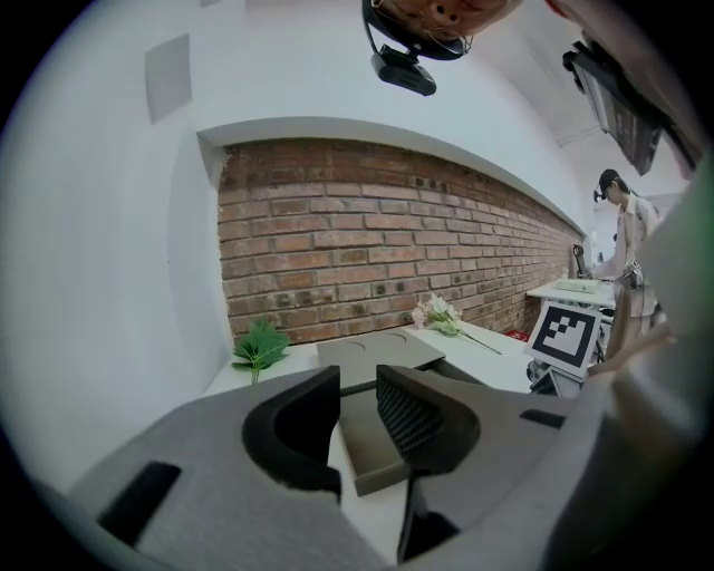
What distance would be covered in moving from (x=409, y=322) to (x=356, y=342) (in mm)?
303

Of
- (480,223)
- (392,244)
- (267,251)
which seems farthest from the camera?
(480,223)

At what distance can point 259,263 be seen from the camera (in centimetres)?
47.1

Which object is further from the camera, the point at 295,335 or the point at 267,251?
the point at 295,335

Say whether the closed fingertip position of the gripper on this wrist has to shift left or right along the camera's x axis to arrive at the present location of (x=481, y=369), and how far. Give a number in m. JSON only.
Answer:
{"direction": "right", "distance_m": 0.261}

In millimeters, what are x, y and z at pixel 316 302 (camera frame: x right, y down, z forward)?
(-130, 58, 525)

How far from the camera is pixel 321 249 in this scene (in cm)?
52.3

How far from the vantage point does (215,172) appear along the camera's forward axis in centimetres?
38.8

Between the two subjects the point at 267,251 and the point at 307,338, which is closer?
the point at 267,251

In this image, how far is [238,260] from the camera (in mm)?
453

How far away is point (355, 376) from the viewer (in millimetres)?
271

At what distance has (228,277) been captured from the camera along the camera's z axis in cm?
44.6

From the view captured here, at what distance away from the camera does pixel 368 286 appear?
1.872 feet

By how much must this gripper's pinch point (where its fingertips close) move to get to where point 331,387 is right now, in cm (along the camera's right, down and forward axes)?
(-2.3, 0.7, -2.1)

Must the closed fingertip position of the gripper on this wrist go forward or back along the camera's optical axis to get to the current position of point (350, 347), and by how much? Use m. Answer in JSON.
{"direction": "forward", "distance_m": 0.273}

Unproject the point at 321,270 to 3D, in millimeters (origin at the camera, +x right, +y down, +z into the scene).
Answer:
(-112, -46, 525)

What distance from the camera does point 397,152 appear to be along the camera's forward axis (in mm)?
570

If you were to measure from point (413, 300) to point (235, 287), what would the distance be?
2.015 ft

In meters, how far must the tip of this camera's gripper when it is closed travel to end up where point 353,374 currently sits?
0.200

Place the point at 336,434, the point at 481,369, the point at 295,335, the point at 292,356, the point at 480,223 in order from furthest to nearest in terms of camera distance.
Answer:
the point at 480,223
the point at 295,335
the point at 292,356
the point at 481,369
the point at 336,434

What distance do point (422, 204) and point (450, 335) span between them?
0.500m

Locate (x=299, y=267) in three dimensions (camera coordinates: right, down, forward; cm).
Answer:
(-17.9, -5.5, 50.5)

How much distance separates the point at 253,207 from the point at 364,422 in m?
0.614

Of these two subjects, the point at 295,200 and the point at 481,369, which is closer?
the point at 481,369

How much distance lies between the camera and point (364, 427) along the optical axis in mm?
208

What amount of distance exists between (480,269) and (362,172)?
70.0cm

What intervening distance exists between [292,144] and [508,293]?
1.303m
